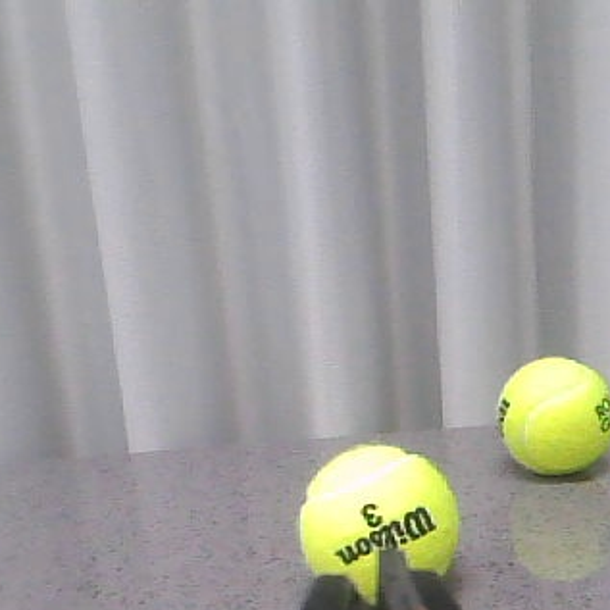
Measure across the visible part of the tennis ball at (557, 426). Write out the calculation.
Real size ≈ 6.6 cm
Edges: (557, 358), (557, 474)
Size in pixels = 474 − 358 = 116 px
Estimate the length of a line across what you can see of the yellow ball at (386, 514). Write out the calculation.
Real size ≈ 6.5 cm
Edges: (303, 547), (450, 490)
Size in pixels = √((450 − 303)² + (547 − 490)²) = 158 px
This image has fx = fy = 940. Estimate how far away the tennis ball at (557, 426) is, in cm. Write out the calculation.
Distance = focal length × real size ÷ size in pixels = 940 × 6.6 ÷ 116 = 53.5 cm
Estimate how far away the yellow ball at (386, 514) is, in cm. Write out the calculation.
Distance = focal length × real size ÷ size in pixels = 940 × 6.5 ÷ 158 = 38.7 cm
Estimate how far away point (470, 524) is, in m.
0.482
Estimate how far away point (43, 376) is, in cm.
68.5
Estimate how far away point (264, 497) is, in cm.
55.8
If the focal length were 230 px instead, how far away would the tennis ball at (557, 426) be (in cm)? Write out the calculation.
Distance = focal length × real size ÷ size in pixels = 230 × 6.6 ÷ 116 = 13.1 cm
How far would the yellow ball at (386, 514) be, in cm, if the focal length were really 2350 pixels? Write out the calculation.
Distance = focal length × real size ÷ size in pixels = 2350 × 6.5 ÷ 158 = 96.7 cm
